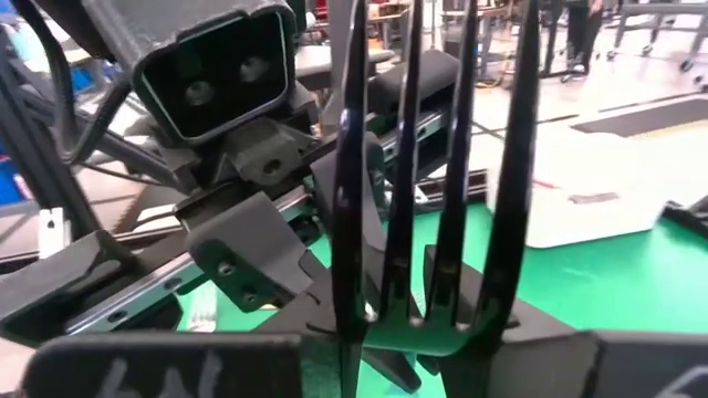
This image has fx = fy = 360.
(1) Camera distance of the tines at [451, 166]?
Solution: 2.5 in
(2) How far does the spot at pixel [133, 303] lie from the point of view of this shot?
Solution: 5.2 in
(3) camera to the spot at pixel [176, 94] distance pls
Solution: 4.6 in
(4) distance from camera to the spot at pixel [689, 31]?
Solution: 158.0 in
(5) Tell me the distance between the tines at [451, 166] and the spot at pixel [176, 94].
Solution: 3.8 in
(6) Estimate the true distance between the spot at pixel [435, 118] and the spot at pixel [133, 303].
Solution: 5.8 in
